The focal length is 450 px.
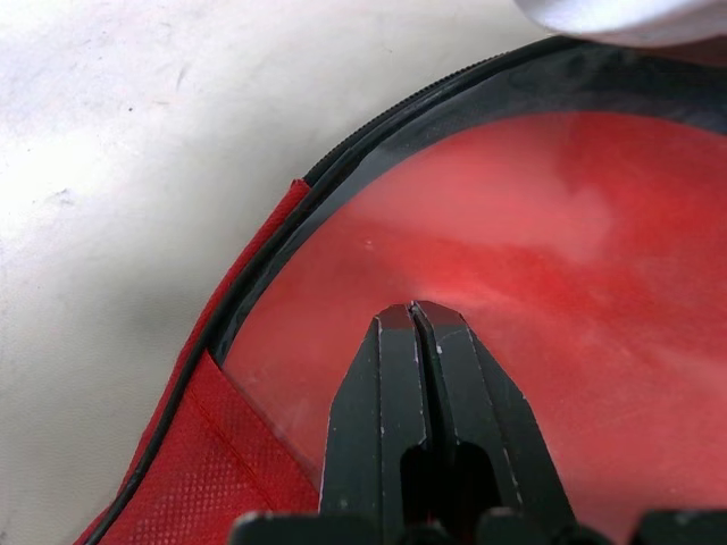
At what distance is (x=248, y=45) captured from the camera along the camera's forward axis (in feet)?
0.516

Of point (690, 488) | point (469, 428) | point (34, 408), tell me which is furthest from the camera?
point (34, 408)

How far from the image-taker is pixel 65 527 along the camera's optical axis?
0.104 metres

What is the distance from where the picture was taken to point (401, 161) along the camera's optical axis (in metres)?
0.118

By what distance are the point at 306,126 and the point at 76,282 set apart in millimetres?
82

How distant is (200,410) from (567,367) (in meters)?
0.083

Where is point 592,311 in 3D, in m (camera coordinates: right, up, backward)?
(0.054, -0.009, -0.103)

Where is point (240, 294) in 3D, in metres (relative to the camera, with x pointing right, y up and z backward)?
(-0.029, -0.006, -0.113)

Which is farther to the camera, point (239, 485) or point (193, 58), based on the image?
point (193, 58)

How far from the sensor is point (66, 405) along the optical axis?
0.114 m

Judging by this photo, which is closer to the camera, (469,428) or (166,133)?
(469,428)

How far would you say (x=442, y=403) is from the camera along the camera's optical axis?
6.7 centimetres

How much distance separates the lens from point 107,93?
0.514 feet

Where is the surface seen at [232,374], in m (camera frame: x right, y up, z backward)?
(-0.030, -0.024, -0.107)

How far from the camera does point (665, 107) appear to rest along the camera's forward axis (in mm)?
111

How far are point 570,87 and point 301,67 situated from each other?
85 mm

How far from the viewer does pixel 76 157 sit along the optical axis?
14.7 centimetres

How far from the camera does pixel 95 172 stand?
14.3cm

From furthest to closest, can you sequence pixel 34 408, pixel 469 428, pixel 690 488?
pixel 34 408 → pixel 690 488 → pixel 469 428

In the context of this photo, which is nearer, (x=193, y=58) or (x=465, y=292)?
(x=465, y=292)

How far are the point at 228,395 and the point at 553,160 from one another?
0.325ft

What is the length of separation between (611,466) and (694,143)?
0.080 metres

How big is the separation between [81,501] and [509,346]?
0.107 meters
